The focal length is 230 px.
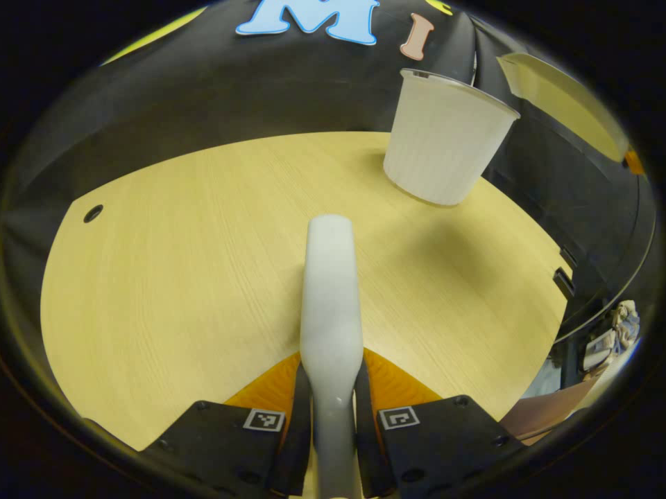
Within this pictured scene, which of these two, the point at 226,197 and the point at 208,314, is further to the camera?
the point at 226,197

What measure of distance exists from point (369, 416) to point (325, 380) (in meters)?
0.038

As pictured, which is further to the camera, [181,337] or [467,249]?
[467,249]

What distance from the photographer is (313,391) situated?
9.7 centimetres

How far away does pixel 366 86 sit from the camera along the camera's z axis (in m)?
0.364

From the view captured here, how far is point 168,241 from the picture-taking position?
0.207m

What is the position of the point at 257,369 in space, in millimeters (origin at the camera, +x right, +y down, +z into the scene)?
(-60, 109, 145)

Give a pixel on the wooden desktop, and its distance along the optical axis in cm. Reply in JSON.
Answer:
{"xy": [163, 277], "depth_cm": 17.7}

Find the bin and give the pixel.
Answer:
(447,138)

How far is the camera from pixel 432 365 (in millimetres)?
162

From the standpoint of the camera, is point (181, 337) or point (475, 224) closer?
point (181, 337)

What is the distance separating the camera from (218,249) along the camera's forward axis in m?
0.211

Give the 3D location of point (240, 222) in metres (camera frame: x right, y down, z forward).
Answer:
(-0.108, -0.037, 0.241)

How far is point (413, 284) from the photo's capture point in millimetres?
220

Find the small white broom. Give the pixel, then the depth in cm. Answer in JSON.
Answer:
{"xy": [329, 277], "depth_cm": 13.1}

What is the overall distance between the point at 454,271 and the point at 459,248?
0.164ft

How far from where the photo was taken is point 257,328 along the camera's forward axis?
0.168 metres

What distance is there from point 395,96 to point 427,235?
440 mm

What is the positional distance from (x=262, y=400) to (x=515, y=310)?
1.011 feet

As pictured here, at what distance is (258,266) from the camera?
0.206 m
